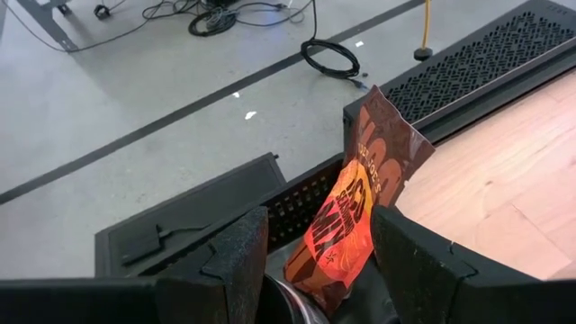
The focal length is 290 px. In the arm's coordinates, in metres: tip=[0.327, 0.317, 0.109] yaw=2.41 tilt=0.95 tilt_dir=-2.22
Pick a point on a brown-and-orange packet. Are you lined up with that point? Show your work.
Brown-and-orange packet: pixel (355, 202)
Going straight down, the gripper lands at: (322, 259)
Offset right in the picture ≈ 0.019 m
Offset up in the picture ≈ 0.024 m
Picture right, in the arm's axes = (cos(yaw), sin(yaw)) = (cos(2.41), sin(2.41)) = (-0.744, 0.668)
Picture up, in the arm's axes = (-sin(yaw), cos(yaw)) = (-0.668, -0.744)
Move = offset right · picture right + offset up · picture up = 0.019 · (-0.744, 0.668) + 0.024 · (-0.668, -0.744) = (-0.030, -0.005) m
Target = tip + move = (0.327, 0.317) + (-0.030, -0.005) = (0.297, 0.312) m
Distance to move = √((-0.030)² + (-0.005)²) = 0.030 m
Lined up (within 0.02 m)? 0.030 ≥ 0.02, so no
